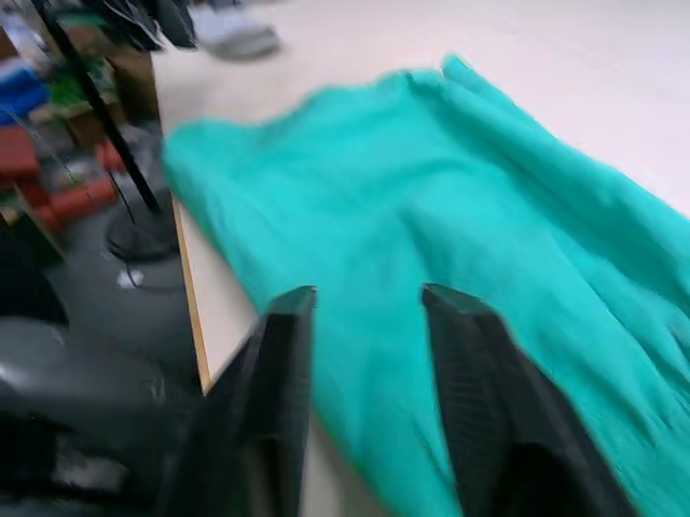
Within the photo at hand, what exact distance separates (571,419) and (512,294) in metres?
0.124

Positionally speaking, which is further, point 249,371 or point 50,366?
point 50,366

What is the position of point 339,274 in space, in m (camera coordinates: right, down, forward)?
(-0.003, 0.009, 0.208)

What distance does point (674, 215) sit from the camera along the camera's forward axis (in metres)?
0.193

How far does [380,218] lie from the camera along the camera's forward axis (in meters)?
0.239

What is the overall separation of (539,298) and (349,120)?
20.0cm

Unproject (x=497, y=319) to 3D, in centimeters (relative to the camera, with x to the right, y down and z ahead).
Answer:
(2.8, 1.2, 7.6)

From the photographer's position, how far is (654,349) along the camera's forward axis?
161 millimetres

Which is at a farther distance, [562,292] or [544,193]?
[544,193]

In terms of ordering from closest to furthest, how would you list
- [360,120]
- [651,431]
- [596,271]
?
[651,431] → [596,271] → [360,120]

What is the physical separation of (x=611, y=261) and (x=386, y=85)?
223 millimetres

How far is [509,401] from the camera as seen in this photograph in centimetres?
6.1

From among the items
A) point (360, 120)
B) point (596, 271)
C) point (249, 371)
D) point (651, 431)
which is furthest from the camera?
point (360, 120)

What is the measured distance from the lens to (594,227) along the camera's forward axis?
0.704 ft

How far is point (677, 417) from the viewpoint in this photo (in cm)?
14.1

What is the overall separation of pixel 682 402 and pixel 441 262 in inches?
4.04

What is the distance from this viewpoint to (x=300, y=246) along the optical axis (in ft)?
0.738

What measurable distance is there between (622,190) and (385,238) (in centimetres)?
12.0

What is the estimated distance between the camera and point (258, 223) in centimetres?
23.7

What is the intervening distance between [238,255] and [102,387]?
238mm

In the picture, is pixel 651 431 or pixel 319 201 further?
pixel 319 201

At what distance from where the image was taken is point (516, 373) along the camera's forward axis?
6.5cm

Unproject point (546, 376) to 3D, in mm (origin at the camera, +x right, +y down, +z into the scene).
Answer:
(32, 19, 66)
